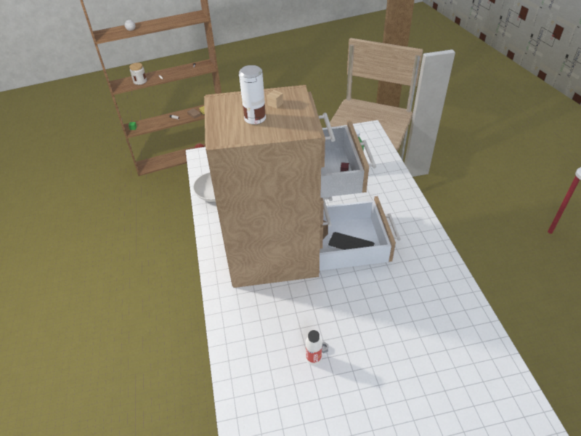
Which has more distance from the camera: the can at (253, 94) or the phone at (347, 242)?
The phone.
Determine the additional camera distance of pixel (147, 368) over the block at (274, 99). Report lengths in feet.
3.6 feet.
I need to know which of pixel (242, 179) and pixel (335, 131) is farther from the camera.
Pixel (335, 131).
